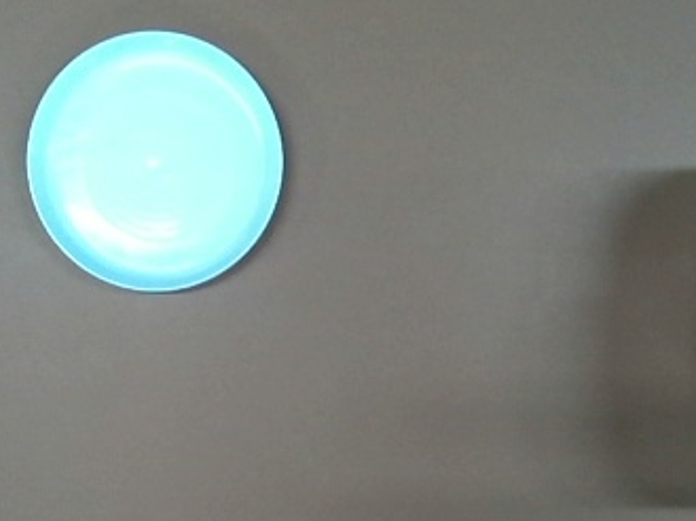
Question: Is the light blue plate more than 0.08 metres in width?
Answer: yes

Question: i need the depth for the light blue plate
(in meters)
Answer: Around 0.606 metres.

